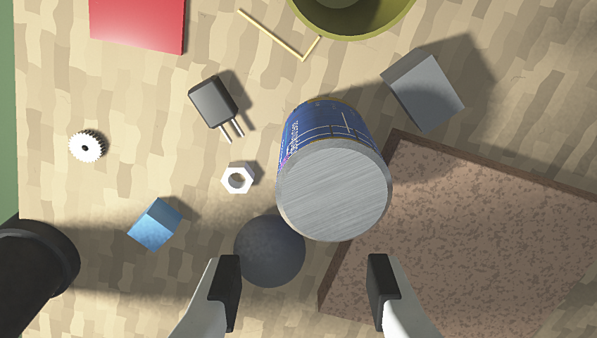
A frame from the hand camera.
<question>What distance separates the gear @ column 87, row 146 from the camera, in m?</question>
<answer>~0.324 m.</answer>
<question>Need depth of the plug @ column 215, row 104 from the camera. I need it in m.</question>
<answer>~0.297 m.</answer>
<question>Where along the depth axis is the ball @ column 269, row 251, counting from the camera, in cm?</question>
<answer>~30.8 cm.</answer>
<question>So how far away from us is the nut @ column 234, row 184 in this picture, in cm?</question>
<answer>~34.2 cm.</answer>
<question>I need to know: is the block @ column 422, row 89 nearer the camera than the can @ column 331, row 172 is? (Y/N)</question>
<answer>N.</answer>
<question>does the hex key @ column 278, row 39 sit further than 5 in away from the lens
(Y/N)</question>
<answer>Y.</answer>
